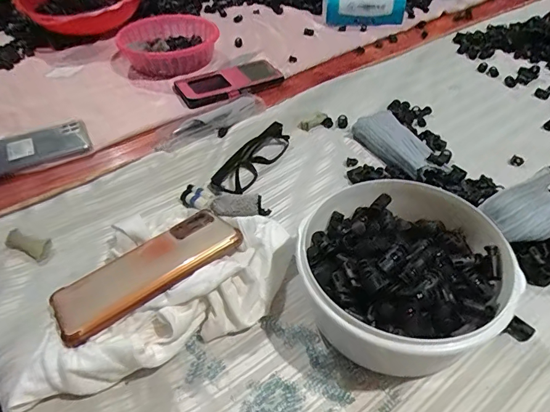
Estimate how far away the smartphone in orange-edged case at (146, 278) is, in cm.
36.1
